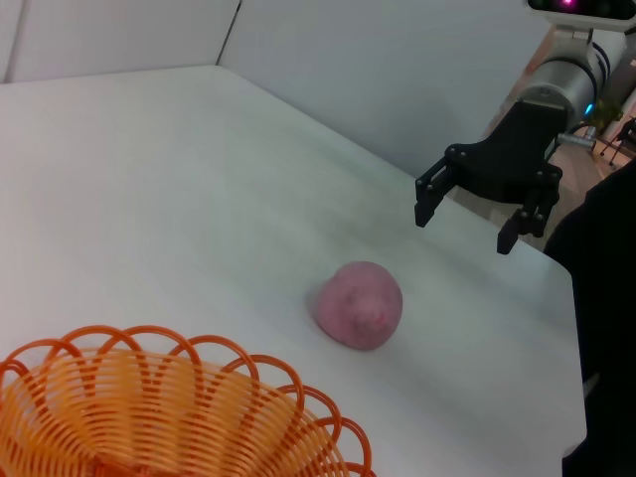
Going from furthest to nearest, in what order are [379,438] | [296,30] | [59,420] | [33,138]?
[296,30]
[33,138]
[379,438]
[59,420]

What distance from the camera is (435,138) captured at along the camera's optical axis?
2.569ft

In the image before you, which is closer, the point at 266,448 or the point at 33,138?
the point at 266,448

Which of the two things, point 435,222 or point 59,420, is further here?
point 435,222

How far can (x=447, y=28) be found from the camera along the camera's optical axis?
727 millimetres

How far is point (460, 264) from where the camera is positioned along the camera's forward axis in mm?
627

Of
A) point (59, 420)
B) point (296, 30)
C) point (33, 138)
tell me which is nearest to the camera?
point (59, 420)

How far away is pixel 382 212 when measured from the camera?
25.88 inches

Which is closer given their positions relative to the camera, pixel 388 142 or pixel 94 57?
pixel 94 57

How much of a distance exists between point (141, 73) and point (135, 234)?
1.076 ft

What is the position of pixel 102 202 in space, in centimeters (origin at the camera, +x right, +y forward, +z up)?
(-15.1, 44.1, 2.8)

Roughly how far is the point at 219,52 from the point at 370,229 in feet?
1.187

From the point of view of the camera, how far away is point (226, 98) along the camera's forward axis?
75.0cm

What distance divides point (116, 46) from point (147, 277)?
0.318m

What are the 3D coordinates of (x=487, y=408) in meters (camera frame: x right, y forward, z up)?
(0.123, 0.428, -0.118)

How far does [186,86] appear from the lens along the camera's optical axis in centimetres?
72.5

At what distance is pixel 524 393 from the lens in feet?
1.532

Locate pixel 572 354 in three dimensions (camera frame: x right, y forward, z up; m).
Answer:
(0.240, 0.560, -0.104)

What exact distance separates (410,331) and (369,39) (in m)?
0.432

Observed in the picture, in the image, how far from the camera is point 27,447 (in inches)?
9.79

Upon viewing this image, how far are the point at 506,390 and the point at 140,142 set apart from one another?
37.2cm

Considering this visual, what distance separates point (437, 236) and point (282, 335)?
319 millimetres

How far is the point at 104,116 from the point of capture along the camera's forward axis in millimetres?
563
